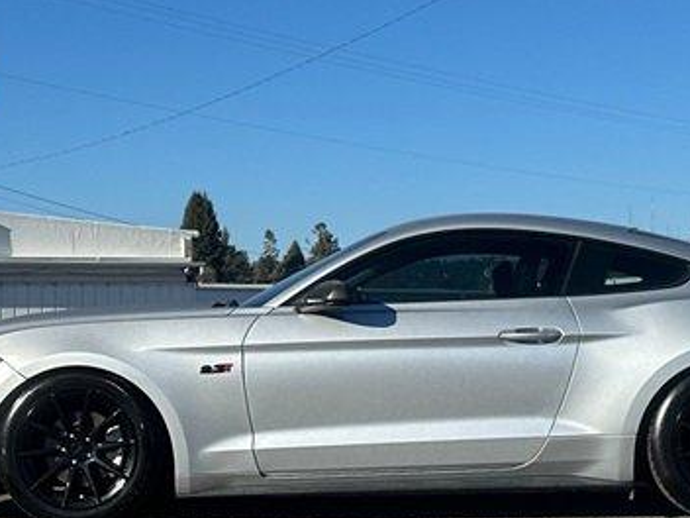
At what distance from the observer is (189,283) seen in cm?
3058

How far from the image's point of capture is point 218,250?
3096 inches

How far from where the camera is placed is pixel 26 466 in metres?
6.16

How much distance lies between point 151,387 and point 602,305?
2.09 meters

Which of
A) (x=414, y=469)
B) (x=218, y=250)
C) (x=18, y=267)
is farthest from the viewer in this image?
(x=218, y=250)

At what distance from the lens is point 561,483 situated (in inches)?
243

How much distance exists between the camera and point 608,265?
6449mm

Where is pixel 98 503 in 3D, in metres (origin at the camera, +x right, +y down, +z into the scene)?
(-1.10, 1.09, 6.16)

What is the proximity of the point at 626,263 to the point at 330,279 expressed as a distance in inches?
55.4

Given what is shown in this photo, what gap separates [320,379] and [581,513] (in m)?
1.46

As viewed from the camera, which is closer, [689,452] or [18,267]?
[689,452]

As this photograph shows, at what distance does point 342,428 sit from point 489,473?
695mm

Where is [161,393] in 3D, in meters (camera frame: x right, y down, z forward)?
(-0.82, 0.60, 6.15)

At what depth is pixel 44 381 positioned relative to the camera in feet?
20.4

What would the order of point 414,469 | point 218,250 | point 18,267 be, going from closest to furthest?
point 414,469 → point 18,267 → point 218,250

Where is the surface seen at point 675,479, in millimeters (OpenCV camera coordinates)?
(1482, 988, 6061)

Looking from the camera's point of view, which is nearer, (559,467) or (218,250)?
(559,467)

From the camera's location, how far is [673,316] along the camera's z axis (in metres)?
6.25

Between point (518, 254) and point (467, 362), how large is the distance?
0.63m

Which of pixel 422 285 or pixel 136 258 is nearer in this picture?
pixel 422 285

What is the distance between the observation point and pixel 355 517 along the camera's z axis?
6.46m

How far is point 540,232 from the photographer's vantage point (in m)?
6.47

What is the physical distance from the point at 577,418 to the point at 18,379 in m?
2.52
